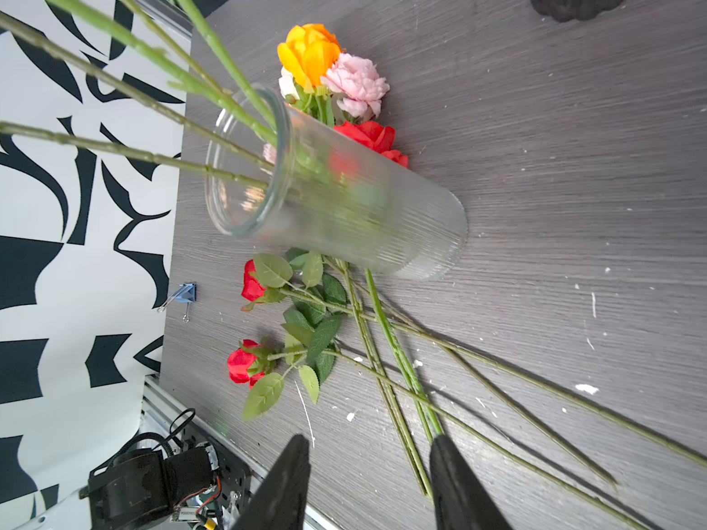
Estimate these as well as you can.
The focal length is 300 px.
Question: Estimate how much forward motion is left before the fingertips come level with the red rose located at (241,360). Measure in inches.
Answer: Close to 10in.

Question: Do you know how far the fingertips are from the green stem located at (431,424) (inches)?
Answer: I'd put it at 9in.

Question: Test item: indicate whether the red rose located at (241,360) is located left or right of the gripper.
Answer: Left, that's it.

